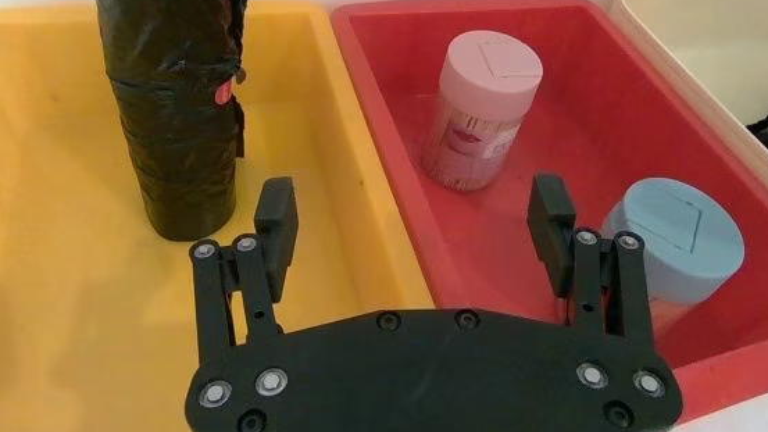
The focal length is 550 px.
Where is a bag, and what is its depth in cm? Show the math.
Pixel: (163, 63)
Endpoints: (104, 63), (242, 46)
Span in the image = sqrt((242 - 104)^2 + (63 - 46)^2) = 139 px
Physical span ≈ 5.0 cm
Distance from the camera = focal length * physical span / span in the image = 550 * 5.0 / 139 = 19.8 cm
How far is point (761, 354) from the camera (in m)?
0.21
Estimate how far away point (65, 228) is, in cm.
26.5
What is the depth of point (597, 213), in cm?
34.3
